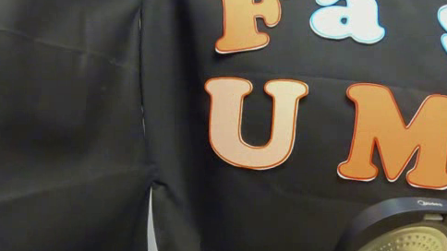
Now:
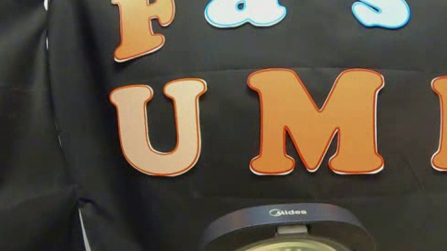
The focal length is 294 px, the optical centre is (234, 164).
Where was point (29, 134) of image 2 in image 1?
[116, 110]
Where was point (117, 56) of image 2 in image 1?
[219, 47]
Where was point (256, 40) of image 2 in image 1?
[355, 54]
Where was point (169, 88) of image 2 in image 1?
[270, 86]
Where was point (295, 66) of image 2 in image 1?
[389, 84]
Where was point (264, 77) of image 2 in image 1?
[362, 90]
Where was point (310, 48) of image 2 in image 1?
[403, 69]
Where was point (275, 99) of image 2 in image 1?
[370, 111]
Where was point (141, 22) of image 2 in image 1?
[246, 19]
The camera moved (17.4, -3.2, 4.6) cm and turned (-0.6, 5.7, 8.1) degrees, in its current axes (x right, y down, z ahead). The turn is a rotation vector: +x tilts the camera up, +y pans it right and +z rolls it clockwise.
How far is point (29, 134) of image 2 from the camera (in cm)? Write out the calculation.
In image 1: (116, 110)
Lens distortion: too large to triangulate
Depth ≈ 76.6 cm
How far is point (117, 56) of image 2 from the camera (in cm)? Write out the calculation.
In image 1: (219, 47)
Lens distortion: too large to triangulate
Depth ≈ 84.3 cm
